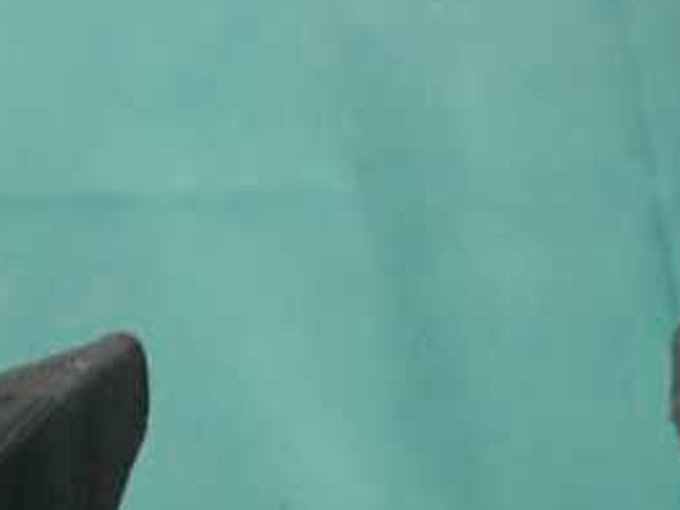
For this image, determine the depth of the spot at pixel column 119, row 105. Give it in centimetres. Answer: 54.2 cm.
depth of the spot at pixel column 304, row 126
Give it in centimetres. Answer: 54.4 cm.
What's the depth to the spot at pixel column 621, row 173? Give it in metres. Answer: 0.542 m.
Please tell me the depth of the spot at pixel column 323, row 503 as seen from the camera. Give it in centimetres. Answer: 47.1 cm.
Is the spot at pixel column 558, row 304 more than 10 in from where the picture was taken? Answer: Yes.
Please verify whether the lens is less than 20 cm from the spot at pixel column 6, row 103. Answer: No.
